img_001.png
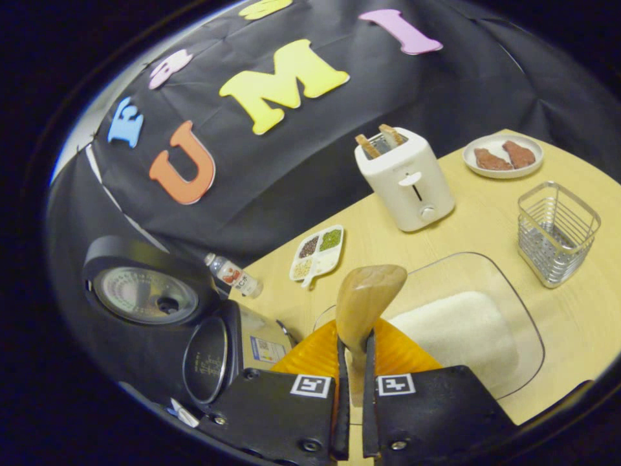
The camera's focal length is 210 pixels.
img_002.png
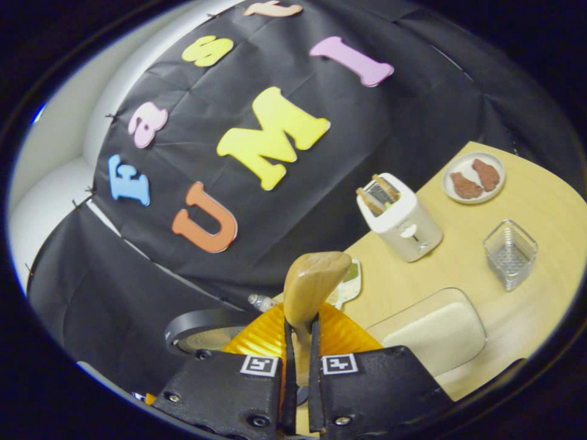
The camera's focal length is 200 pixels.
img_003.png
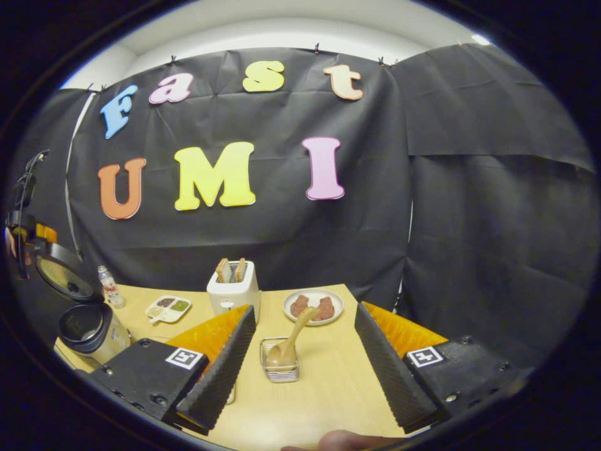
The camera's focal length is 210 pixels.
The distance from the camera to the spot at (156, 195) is 69.9 cm.
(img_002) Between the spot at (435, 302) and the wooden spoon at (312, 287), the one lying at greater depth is the spot at (435, 302).
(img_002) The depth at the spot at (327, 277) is 9.2 cm.
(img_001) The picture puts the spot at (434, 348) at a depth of 18.0 cm.
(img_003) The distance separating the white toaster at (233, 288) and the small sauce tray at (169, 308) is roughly 31.9 cm.
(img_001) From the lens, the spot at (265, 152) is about 61.2 cm away.
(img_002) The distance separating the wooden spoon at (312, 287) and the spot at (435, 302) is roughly 37.5 cm.
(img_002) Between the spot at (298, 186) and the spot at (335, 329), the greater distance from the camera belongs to the spot at (298, 186).
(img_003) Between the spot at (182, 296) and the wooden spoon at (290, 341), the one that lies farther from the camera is the spot at (182, 296).
